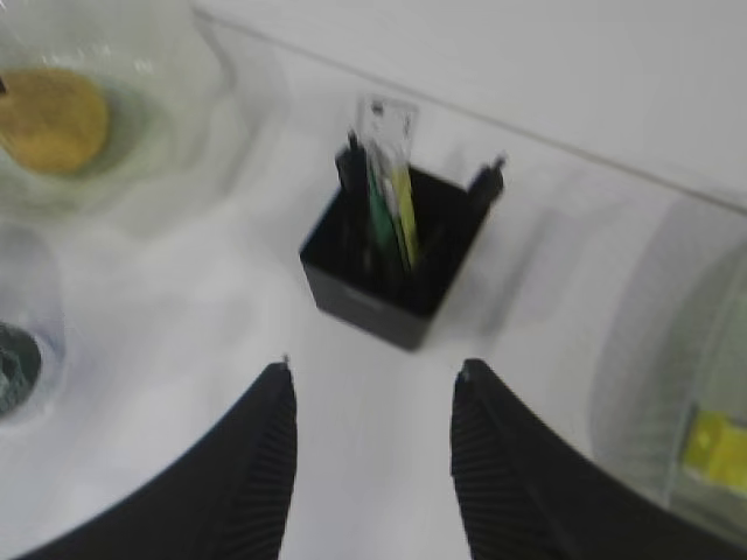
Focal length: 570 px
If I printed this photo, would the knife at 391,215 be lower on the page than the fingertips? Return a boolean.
False.
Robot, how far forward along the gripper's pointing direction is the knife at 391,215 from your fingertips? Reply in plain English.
The forward offset of the knife at 391,215 from the gripper's fingertips along the tool axis is 7.4 in.
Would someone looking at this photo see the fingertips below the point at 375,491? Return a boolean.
False.
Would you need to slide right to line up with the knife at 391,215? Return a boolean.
True
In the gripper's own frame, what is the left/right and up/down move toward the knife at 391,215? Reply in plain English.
The in-plane displacement from the gripper axis to the knife at 391,215 amounts to 0.6 in right and 1.3 in down.
